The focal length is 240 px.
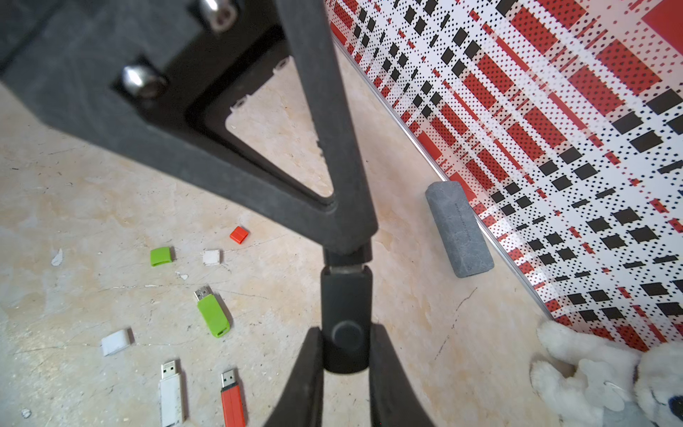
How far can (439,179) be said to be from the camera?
49.9cm

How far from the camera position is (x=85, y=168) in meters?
0.293

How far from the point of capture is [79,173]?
0.946ft

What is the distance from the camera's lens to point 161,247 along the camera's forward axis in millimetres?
279

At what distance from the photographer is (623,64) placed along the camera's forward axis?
0.973 feet

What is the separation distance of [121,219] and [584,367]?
63.3cm

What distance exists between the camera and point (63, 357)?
0.223 m

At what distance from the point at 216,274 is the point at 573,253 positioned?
22.79 inches

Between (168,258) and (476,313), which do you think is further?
(476,313)

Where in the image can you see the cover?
[347, 256]

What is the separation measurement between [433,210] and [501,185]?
0.156 metres

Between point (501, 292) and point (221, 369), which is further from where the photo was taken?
point (501, 292)

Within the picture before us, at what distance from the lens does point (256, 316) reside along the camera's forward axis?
11.34 inches

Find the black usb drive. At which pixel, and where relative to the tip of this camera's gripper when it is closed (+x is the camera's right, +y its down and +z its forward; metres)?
(346, 302), offset (0.000, -0.019, -0.009)

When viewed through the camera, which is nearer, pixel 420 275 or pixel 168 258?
pixel 168 258

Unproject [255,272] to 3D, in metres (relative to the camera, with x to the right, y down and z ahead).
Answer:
(-0.114, 0.075, 0.309)

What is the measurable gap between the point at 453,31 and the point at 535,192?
307 mm

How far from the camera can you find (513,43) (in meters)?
0.369

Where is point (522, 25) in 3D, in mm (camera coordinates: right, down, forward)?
(265, -254, 352)
